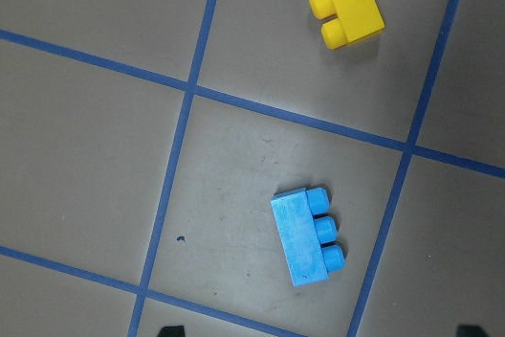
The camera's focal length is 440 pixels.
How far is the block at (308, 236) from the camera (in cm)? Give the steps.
True size ≈ 9.7 cm
Edges: (296, 190), (320, 280)
Size in the image = √((320 - 296)² + (280 - 190)²) = 93 px
Depth = focal length × true size / size in the image = 440 × 9.7 / 93 = 45.9 cm
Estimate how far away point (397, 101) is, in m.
0.46
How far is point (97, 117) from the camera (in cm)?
48.6
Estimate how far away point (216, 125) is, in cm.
47.9
